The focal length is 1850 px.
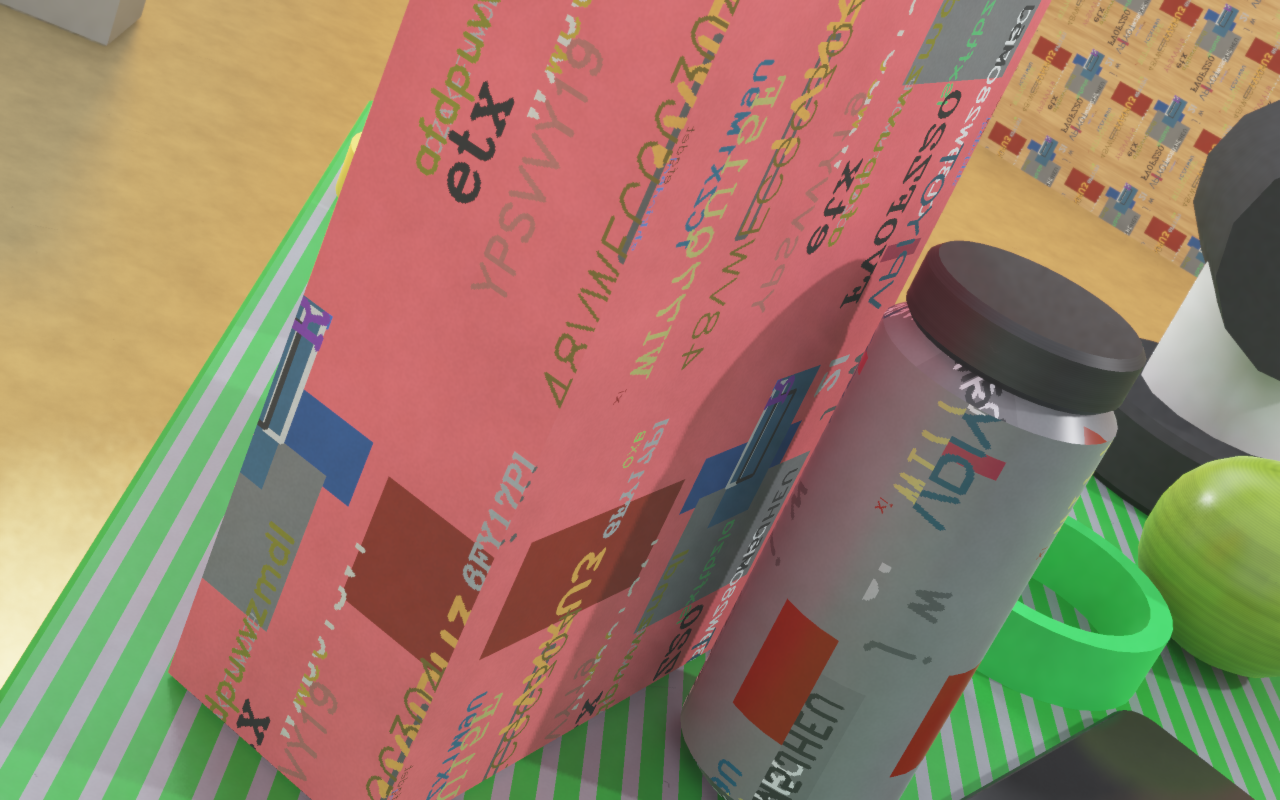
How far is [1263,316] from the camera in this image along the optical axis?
709 millimetres

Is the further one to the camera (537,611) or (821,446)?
(821,446)

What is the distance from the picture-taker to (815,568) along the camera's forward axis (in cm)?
43.5

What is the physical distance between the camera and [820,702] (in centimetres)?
44.1

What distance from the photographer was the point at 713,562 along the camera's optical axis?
48.1 centimetres

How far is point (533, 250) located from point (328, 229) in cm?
5.0

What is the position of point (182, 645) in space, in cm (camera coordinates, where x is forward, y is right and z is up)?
(41.9, -10.3, -5.6)

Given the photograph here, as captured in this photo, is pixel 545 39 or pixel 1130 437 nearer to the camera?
pixel 545 39

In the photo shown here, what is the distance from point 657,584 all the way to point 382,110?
14.9 centimetres

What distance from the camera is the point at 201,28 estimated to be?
2.686 metres

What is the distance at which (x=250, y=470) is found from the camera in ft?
1.305

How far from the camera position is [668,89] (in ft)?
1.073

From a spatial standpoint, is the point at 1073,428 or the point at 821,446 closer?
the point at 1073,428

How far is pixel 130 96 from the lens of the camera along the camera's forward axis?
7.775ft

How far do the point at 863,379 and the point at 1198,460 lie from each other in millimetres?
341

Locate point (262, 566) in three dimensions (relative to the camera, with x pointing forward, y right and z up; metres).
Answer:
(0.401, -0.082, -0.036)

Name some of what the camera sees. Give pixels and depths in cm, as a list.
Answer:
- jar [911, 529]: 42.0 cm
